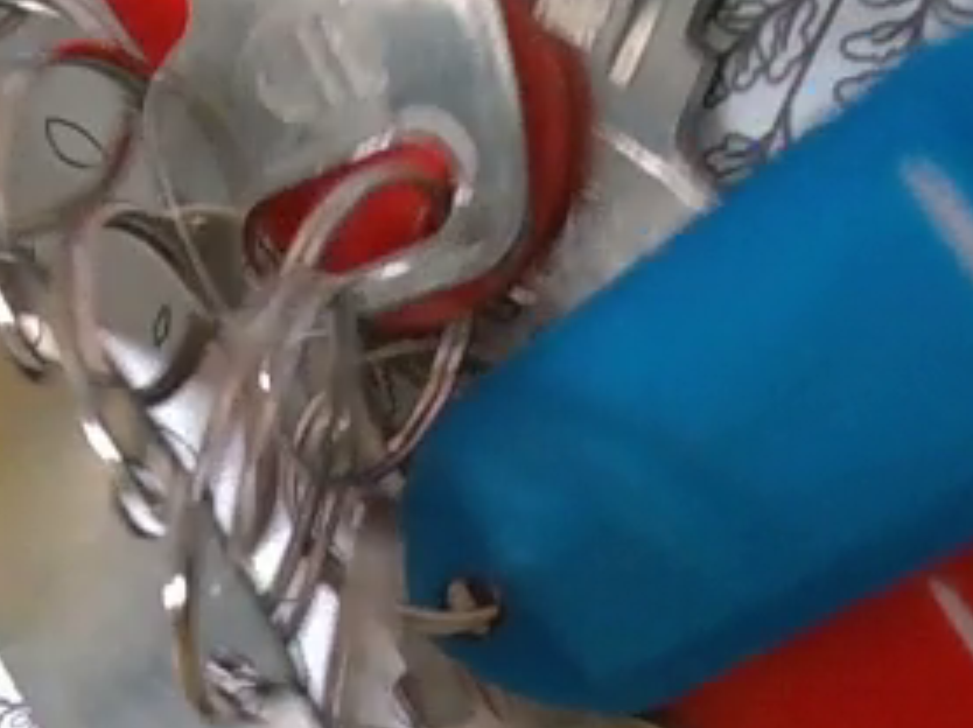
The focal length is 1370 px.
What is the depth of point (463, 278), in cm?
7.5
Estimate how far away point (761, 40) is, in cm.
7.2
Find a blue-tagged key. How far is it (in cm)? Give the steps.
Location: (869, 365)
Opposite edges: (717, 211), (963, 543)
Size in pixels = √((963 − 717)² + (543 − 211)²) = 413 px
Physical size ≈ 2.1 cm
Depth = focal length × physical size / size in pixels = 1370 × 2.1 / 413 = 7.0 cm
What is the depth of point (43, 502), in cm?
9.5
